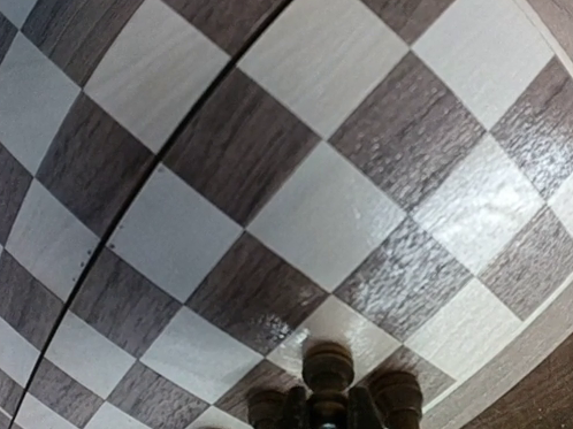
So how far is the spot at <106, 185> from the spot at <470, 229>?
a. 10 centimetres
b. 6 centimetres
a
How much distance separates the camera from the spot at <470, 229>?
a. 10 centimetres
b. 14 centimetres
a
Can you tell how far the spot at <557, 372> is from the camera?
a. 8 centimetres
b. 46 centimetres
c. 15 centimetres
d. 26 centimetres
c
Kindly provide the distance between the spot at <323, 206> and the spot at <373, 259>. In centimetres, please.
2 centimetres
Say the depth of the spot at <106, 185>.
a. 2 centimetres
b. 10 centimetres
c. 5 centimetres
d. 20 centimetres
b
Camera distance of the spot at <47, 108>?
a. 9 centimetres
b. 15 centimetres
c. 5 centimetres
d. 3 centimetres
a
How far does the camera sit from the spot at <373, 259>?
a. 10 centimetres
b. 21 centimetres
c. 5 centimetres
a
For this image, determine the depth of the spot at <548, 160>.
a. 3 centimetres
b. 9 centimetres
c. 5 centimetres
b
